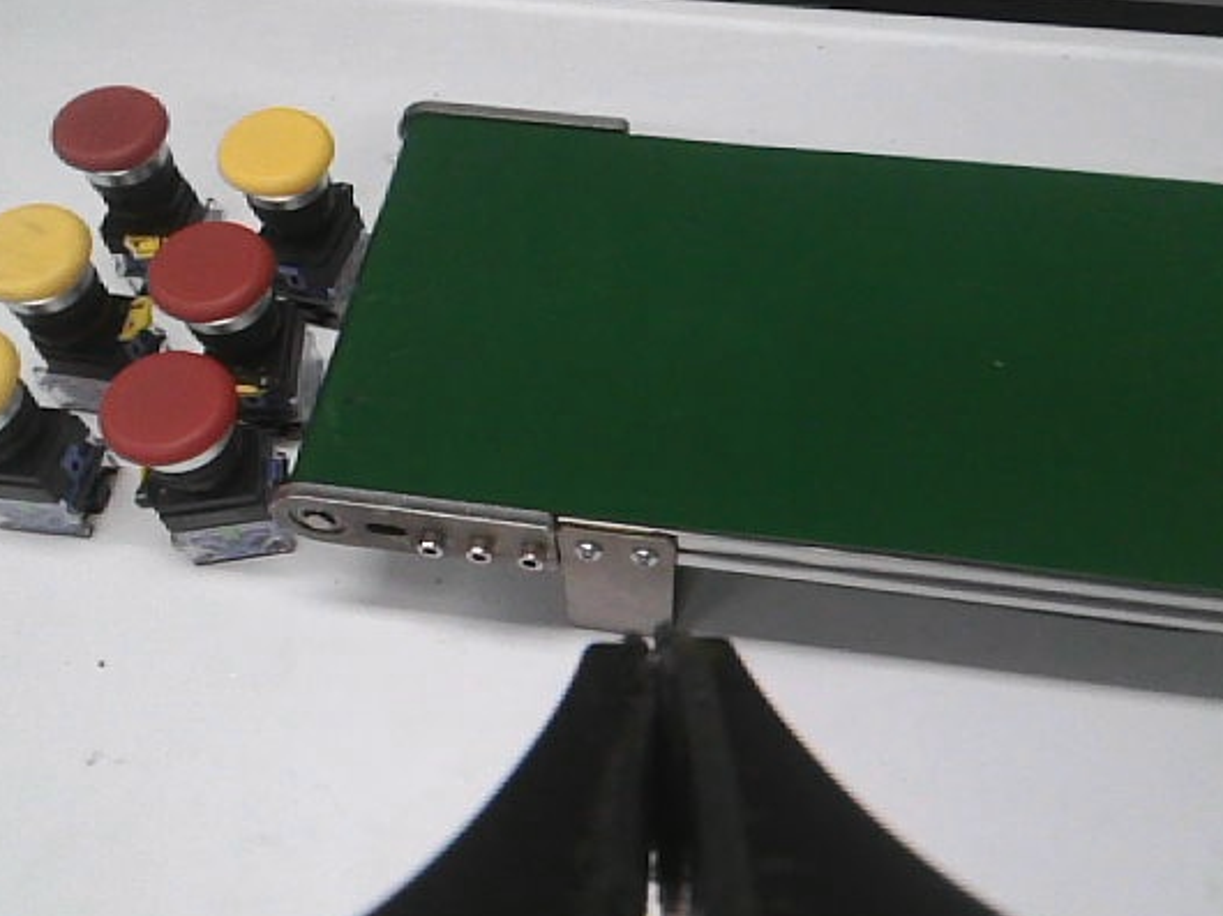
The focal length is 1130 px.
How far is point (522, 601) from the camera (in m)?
0.37
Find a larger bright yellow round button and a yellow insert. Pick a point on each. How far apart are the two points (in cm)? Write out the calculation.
Larger bright yellow round button: pixel (275, 151), depth ≈ 37.6 cm
Yellow insert: pixel (26, 254), depth ≈ 35.1 cm
Offset in the image plane ≈ 7.9 cm
Depth offset = 37.6 − 35.1 = 2.5 cm
Distance = √(offset in the image plane² + depth offset²) = √(7.9² + 2.5²) = 8.3 cm
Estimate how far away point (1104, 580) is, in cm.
30.4
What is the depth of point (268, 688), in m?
0.36
